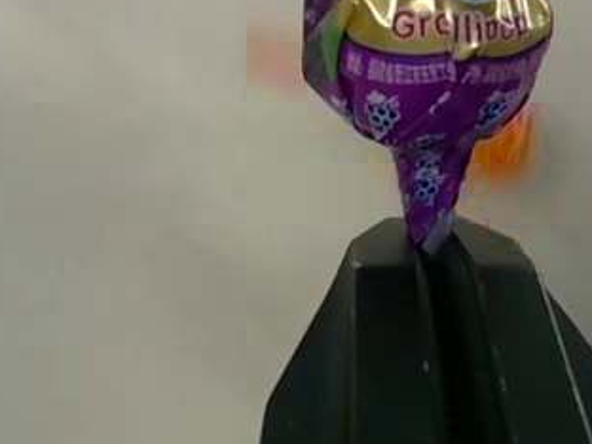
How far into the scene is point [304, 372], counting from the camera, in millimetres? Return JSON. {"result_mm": 70}
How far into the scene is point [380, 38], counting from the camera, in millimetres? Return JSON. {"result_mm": 80}
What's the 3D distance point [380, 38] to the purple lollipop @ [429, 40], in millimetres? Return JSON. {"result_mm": 5}
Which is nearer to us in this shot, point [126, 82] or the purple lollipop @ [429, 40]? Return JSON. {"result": "purple lollipop @ [429, 40]"}
